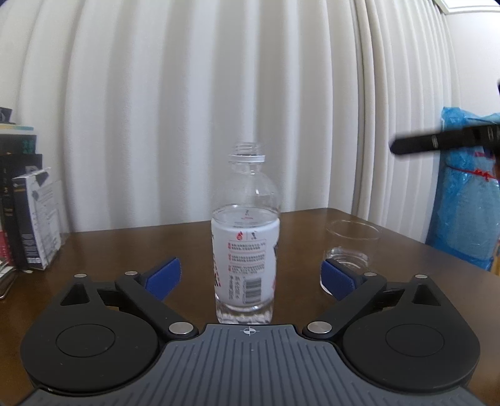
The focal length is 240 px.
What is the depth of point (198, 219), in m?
0.59
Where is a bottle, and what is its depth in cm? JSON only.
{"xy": [245, 216], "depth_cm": 18.0}
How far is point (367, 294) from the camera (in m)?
0.08
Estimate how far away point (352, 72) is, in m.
0.67
